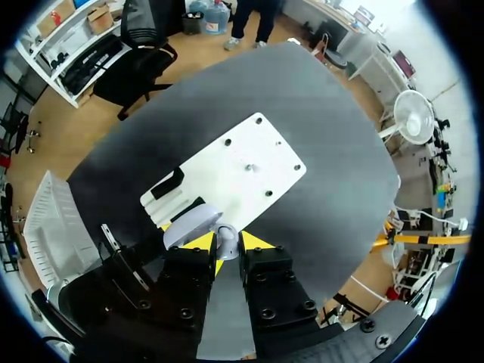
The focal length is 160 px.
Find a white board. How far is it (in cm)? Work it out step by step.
Position in the image: (219, 177)
Endpoints: (198, 152), (250, 222)
Size in the image = √((250 - 198)² + (222 - 152)²) = 87 px
True size ≈ 15.9 cm
Distance = focal length × true size / size in the image = 160 × 15.9 / 87 = 29.2 cm
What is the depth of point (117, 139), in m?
0.283
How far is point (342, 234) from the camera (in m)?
0.301
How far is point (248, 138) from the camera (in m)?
0.305
